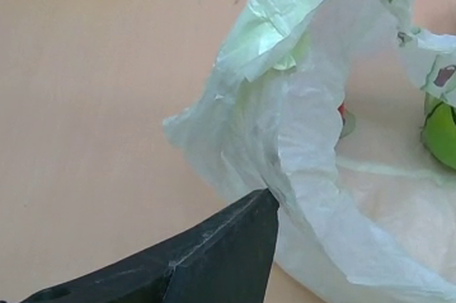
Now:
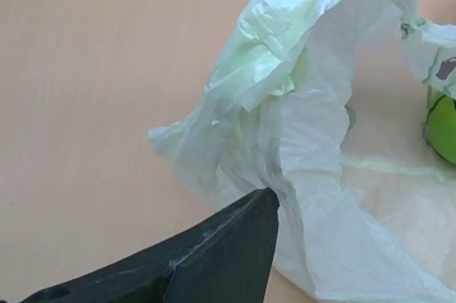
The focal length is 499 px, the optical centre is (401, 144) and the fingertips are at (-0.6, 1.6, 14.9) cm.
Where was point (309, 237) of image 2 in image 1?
[314, 233]
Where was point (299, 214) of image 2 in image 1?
[300, 214]
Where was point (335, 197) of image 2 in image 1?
[335, 198]
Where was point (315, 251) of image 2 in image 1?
[318, 248]
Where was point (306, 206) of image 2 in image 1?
[309, 205]
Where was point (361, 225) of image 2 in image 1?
[362, 223]
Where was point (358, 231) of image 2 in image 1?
[360, 229]
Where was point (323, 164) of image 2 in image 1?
[322, 164]
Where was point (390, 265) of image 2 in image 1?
[391, 262]
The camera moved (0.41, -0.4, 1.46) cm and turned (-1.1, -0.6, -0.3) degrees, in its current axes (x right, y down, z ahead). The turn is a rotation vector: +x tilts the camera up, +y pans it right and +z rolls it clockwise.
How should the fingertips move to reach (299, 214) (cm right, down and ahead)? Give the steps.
Same point in image 1: (300, 214)
Lens distortion: too large to triangulate
Estimated depth ≈ 27.5 cm
Right of the camera = (x - centre x) × depth / focal length = (299 - 401) × 27.5 / 499 = -5.6 cm
Down from the camera = (y - centre y) × depth / focal length = (214 - 144) × 27.5 / 499 = 3.9 cm
From the fingertips = (right, down, depth) - fingertips = (-5.6, 3.9, 27.5) - (-0.6, 1.6, 14.9) = (-5.0, 2.3, 12.6) cm
Would the fingertips close on that exact spot? no
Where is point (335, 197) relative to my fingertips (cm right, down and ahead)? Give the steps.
Same point in image 1: (335, 198)
Lens distortion: small
With the camera's turn undone = (335, 198) rotated by (1.1, 0.6, 0.3) degrees = (340, 188)
Shift in y = 188 - 197 = -9 px, too small to triangulate
Estimated depth ≈ 29.4 cm
Right of the camera = (x - centre x) × depth / focal length = (335 - 401) × 29.4 / 499 = -3.9 cm
Down from the camera = (y - centre y) × depth / focal length = (197 - 144) × 29.4 / 499 = 3.1 cm
From the fingertips = (right, down, depth) - fingertips = (-3.9, 3.1, 29.4) - (-0.6, 1.6, 14.9) = (-3.3, 1.5, 14.5) cm
Would the fingertips close on that exact spot? no
